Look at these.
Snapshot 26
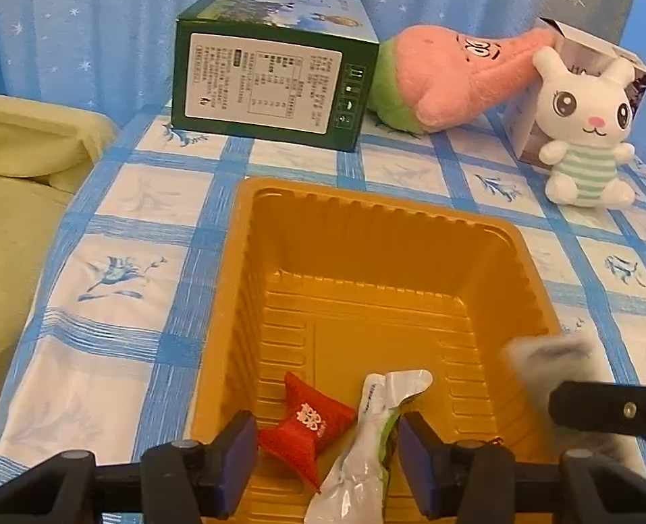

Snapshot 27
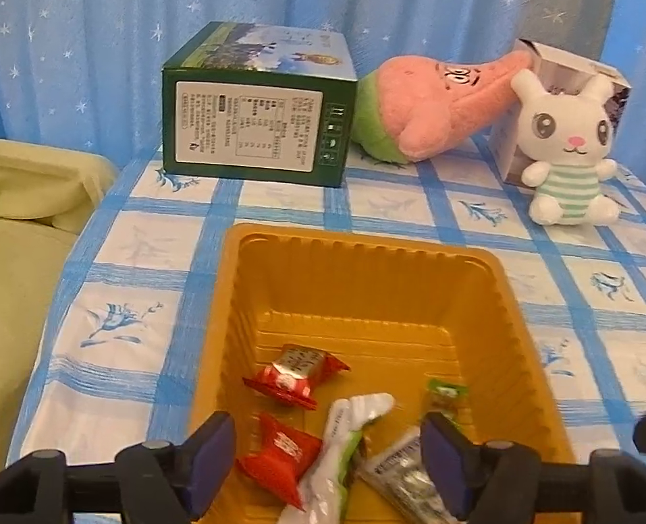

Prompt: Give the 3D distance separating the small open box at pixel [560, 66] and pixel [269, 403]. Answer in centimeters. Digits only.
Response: 51.7

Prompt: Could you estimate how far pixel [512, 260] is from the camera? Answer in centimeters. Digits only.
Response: 50.0

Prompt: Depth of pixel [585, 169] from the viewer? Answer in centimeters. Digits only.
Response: 52.7

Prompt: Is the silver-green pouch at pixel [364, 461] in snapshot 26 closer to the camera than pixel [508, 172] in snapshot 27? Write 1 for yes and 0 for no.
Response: 1

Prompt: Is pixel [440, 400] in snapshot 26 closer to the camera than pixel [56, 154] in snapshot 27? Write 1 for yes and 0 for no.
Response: 1

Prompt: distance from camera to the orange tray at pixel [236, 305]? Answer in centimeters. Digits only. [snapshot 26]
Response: 26.3

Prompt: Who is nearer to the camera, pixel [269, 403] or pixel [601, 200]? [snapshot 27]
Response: pixel [269, 403]

